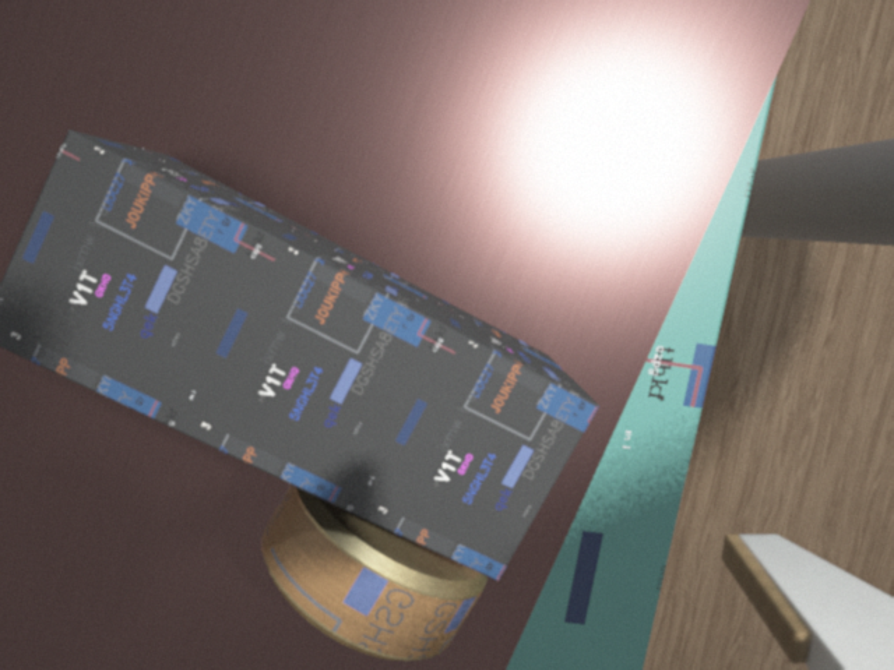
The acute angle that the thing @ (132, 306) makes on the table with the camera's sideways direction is 28°.
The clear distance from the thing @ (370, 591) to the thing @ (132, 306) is 1cm.
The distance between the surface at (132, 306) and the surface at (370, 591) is 12cm.
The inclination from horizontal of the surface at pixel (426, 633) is 33°.
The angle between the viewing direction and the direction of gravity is 10°.
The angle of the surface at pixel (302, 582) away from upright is 55°.
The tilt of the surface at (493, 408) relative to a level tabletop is 0°.
